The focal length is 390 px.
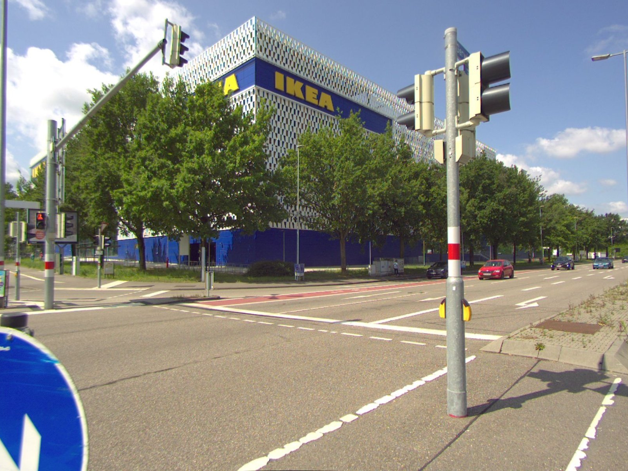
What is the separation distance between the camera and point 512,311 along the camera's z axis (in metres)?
10.4

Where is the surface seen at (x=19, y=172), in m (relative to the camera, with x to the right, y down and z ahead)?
(-39.12, -8.02, 49.38)

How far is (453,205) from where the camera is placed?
40.7 meters

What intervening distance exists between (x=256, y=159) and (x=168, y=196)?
7711mm

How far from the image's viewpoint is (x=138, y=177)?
1040 inches

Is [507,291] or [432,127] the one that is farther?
[507,291]

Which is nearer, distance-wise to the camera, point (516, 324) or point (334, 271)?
point (516, 324)

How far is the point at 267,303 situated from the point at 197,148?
16.5 m

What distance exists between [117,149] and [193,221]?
1381 centimetres

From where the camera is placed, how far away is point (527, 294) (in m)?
15.0

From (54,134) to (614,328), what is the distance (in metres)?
16.0

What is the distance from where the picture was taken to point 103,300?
1394 cm

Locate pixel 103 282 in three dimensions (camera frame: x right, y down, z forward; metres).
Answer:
(-12.92, 2.78, 23.09)

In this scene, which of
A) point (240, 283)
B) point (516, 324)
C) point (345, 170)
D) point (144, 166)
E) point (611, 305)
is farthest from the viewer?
point (345, 170)

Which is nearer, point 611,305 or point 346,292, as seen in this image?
point 611,305

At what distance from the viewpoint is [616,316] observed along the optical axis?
825 cm

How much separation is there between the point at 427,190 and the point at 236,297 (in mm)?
29053

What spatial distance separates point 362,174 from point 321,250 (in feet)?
80.5

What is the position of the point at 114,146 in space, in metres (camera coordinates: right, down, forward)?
(-18.83, -8.09, 35.64)

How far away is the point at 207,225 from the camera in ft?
93.4

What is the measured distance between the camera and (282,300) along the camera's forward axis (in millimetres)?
13960

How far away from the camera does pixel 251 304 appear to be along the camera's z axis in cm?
1284

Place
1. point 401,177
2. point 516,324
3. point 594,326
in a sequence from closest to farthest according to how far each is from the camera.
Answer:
point 594,326 < point 516,324 < point 401,177
